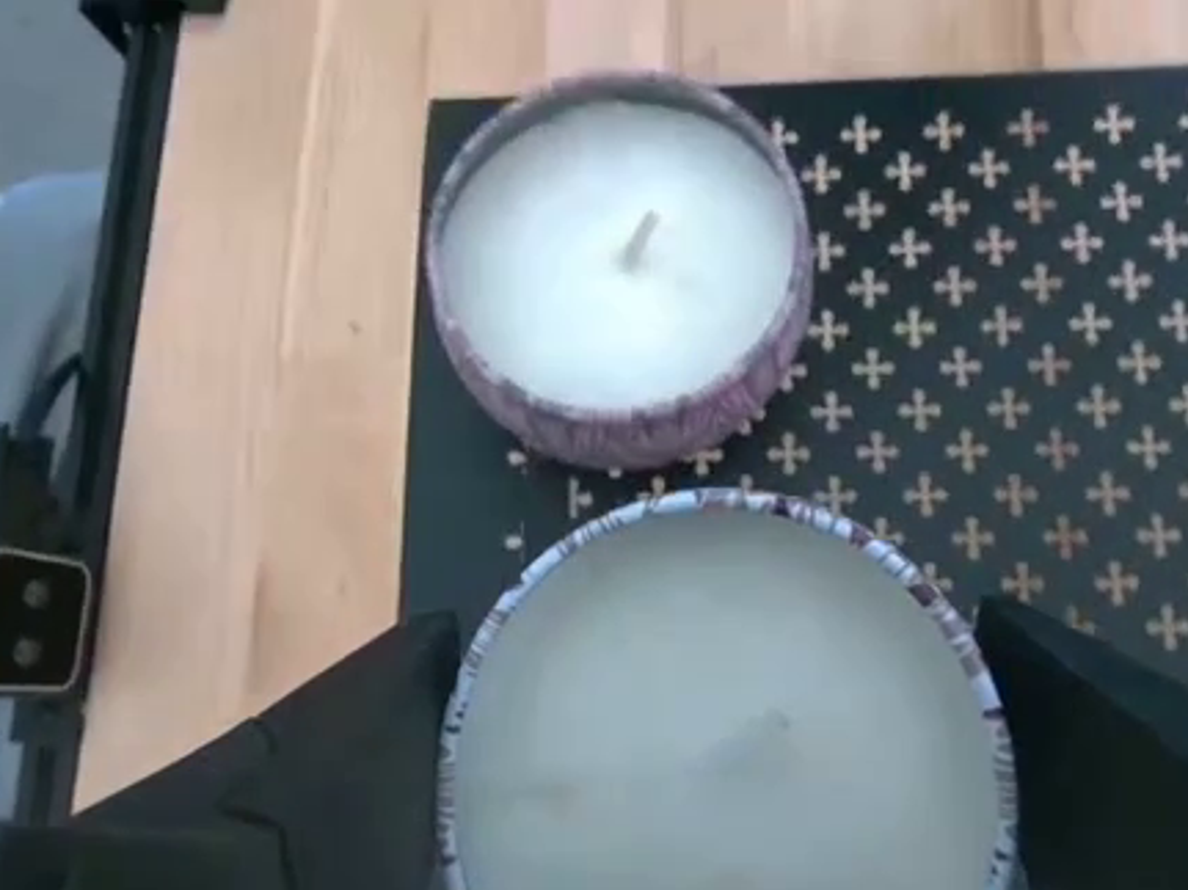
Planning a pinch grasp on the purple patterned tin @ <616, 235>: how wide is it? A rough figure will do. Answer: 6 cm
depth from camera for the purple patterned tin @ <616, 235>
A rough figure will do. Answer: 14 cm
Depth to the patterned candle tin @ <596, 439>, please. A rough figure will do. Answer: 14 cm
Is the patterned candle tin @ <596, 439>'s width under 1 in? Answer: no
